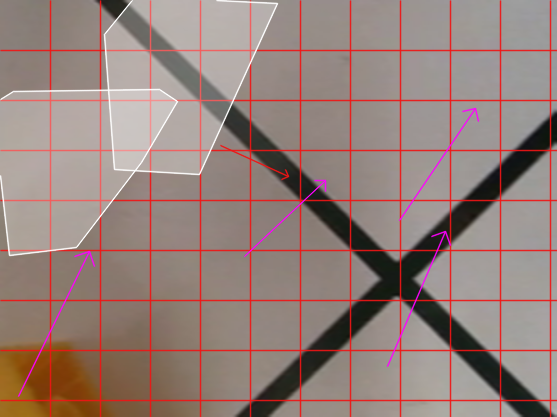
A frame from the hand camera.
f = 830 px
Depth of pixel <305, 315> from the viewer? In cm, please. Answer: 14.7
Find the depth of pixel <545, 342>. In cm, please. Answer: 14.5
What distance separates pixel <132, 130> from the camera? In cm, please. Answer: 15.3
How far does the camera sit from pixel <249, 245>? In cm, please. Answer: 14.9
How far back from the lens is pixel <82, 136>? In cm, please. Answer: 15.3
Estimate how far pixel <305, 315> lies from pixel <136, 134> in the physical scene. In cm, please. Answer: 4.5
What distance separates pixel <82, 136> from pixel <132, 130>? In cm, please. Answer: 1.0
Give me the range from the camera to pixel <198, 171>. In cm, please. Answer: 15.1
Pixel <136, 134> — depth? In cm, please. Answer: 15.3
